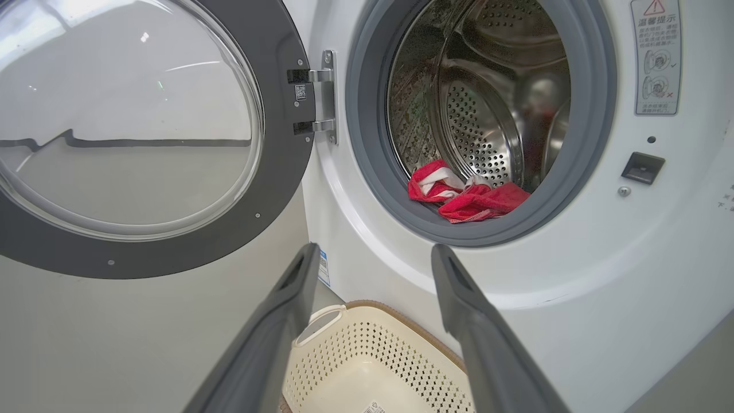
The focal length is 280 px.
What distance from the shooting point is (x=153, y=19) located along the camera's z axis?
31.0 cm

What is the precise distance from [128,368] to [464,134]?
910 millimetres

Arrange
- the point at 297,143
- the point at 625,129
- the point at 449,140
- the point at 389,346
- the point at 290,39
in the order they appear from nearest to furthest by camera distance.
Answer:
the point at 625,129 → the point at 290,39 → the point at 297,143 → the point at 389,346 → the point at 449,140

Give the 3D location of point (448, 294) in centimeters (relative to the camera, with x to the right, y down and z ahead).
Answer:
(2.6, 2.0, 8.7)

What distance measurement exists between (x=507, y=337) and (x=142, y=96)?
45.9cm

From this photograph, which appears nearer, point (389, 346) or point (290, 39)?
point (290, 39)

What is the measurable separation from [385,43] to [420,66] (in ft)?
0.986

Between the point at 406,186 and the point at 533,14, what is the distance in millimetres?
400

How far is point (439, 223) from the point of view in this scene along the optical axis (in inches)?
16.79

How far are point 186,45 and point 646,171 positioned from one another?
1.633ft

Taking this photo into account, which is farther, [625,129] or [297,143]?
[297,143]

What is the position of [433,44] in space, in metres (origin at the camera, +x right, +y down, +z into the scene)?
(0.155, -0.422, 0.634)

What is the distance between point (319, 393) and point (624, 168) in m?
0.561

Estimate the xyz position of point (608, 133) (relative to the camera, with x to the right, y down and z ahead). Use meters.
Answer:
(0.206, -0.082, 0.232)

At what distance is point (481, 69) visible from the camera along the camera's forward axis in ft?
2.050

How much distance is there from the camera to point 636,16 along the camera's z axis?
0.626 feet

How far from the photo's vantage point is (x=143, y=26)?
1.014 feet

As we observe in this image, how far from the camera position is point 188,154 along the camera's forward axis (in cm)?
40.1

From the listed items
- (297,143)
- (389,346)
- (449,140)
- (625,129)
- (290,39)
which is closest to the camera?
(625,129)

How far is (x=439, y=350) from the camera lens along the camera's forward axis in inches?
18.05

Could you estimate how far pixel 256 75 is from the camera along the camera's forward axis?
1.273ft

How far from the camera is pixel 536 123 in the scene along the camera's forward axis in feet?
1.914

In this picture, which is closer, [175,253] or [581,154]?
[581,154]
